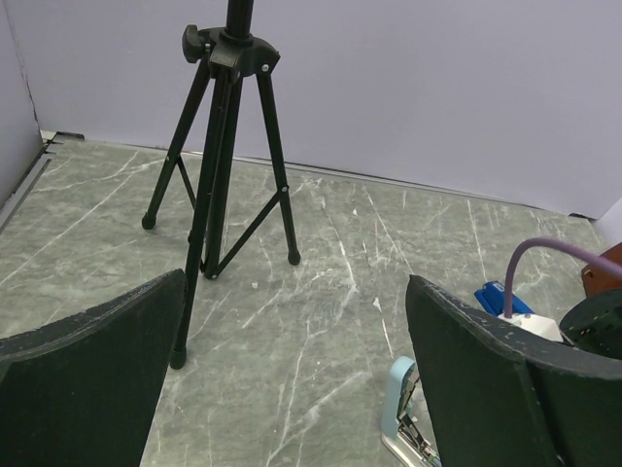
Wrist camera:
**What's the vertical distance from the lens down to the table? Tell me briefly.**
The lens's height over the table is 418mm.

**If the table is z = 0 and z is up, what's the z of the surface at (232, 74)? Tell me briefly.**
Measured up from the table, the surface at (232, 74) is at 293mm.

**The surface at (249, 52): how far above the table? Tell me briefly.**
The surface at (249, 52) is 305mm above the table.

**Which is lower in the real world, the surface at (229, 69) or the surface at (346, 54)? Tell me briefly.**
Of the surface at (229, 69) and the surface at (346, 54), the surface at (346, 54) is lower.

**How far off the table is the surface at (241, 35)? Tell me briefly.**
Relative to the table, the height of the surface at (241, 35) is 314mm.

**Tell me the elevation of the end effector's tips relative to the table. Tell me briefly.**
To bring its tips level with the table, the hand must descend 303mm.

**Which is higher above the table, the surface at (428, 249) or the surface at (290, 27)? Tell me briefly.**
The one that's higher is the surface at (290, 27).

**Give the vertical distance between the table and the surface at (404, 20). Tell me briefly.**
The surface at (404, 20) is 285mm above the table.

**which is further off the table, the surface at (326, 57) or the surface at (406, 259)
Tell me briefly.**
The one that's higher is the surface at (326, 57).

